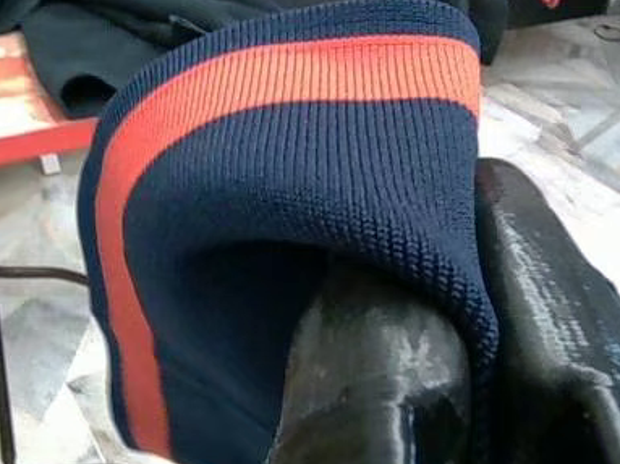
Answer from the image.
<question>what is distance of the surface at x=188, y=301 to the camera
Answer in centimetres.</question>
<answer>Approximately 8.5 cm.</answer>
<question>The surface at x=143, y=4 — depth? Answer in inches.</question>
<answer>Around 19.1 in.</answer>
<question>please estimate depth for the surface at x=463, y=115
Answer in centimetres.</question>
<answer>7.8 cm from the camera.</answer>
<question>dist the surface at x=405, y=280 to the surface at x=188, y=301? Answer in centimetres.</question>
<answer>Estimated: 3.5 cm.</answer>
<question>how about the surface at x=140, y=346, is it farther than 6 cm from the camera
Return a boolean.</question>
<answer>true</answer>
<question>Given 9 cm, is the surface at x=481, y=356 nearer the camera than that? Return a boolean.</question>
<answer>true</answer>
